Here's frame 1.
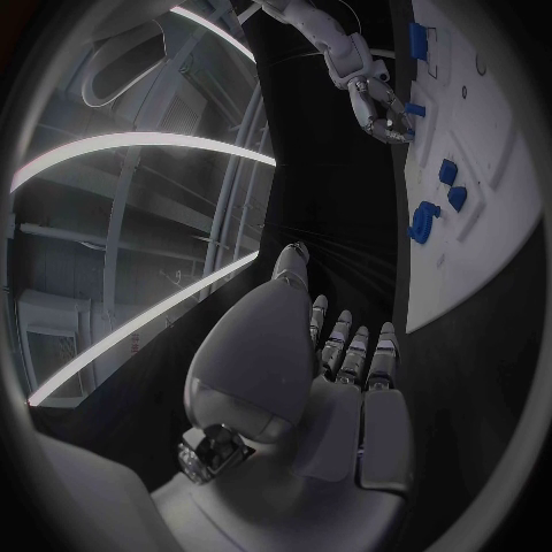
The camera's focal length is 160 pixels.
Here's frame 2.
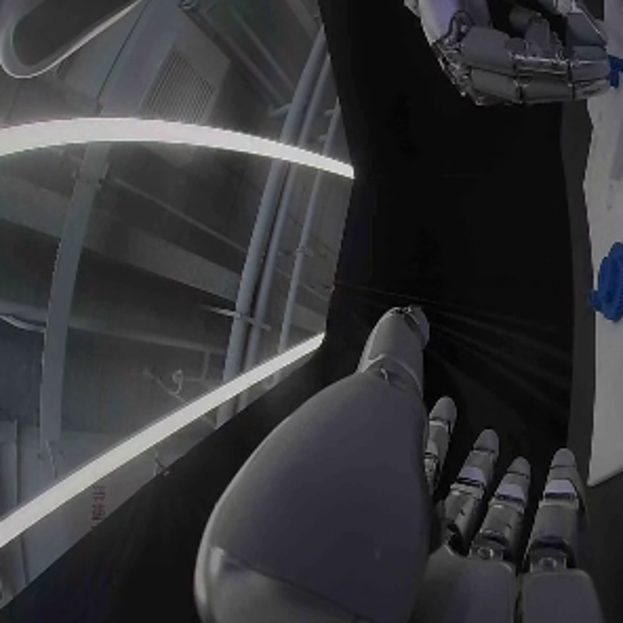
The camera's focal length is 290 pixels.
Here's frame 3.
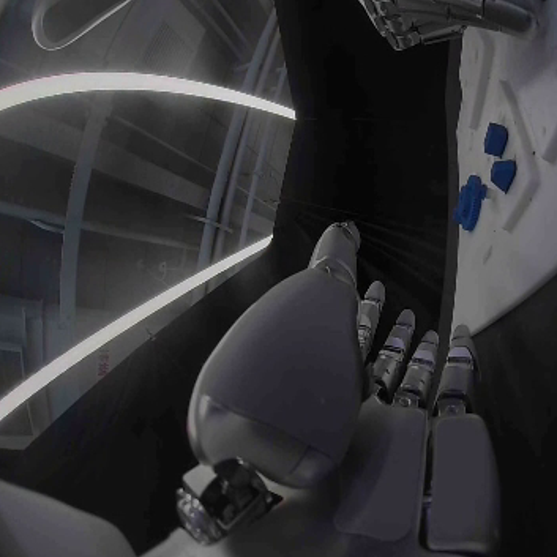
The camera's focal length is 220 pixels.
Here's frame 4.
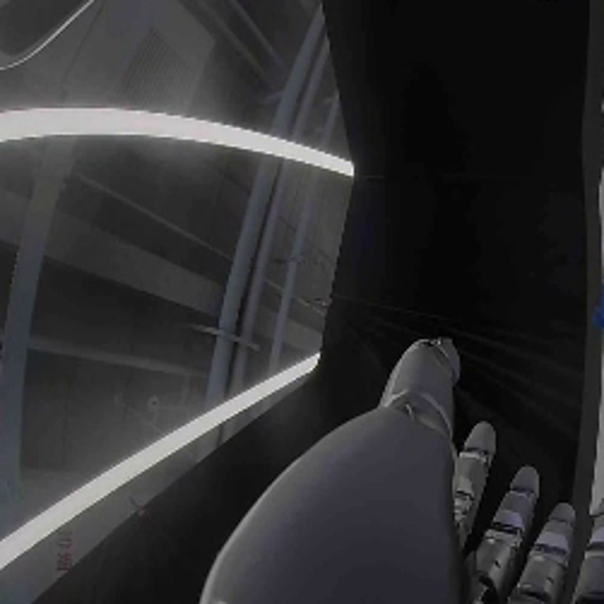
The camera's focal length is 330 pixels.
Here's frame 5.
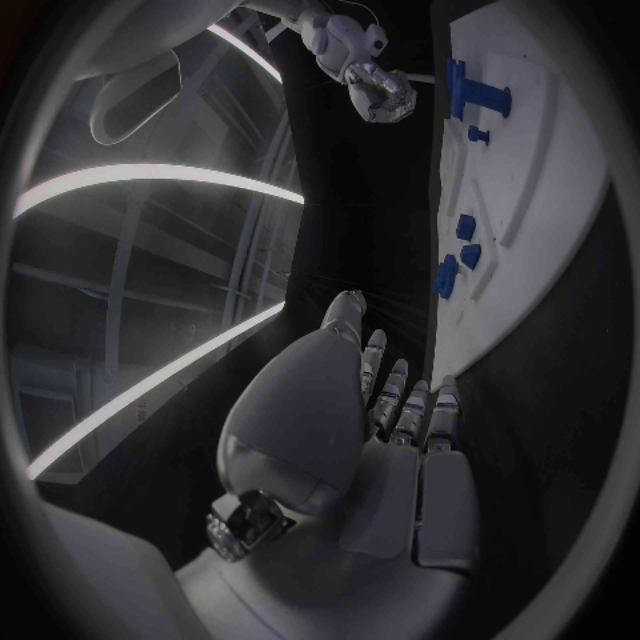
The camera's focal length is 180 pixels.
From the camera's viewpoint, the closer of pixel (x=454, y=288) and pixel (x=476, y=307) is pixel (x=476, y=307).
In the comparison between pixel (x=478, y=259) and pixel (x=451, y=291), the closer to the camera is pixel (x=478, y=259).
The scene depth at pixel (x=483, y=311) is 0.120 m.
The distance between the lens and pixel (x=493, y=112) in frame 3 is 0.113 m.
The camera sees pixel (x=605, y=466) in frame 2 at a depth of 0.125 m.
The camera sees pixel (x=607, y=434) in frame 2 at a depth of 0.133 m.
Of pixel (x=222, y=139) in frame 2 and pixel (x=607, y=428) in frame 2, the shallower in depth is pixel (x=607, y=428) in frame 2.
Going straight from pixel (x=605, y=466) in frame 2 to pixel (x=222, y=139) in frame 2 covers 1.826 m.
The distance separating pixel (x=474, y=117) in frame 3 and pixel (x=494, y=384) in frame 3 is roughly 0.236 m.
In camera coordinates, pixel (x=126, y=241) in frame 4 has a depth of 2.342 m.
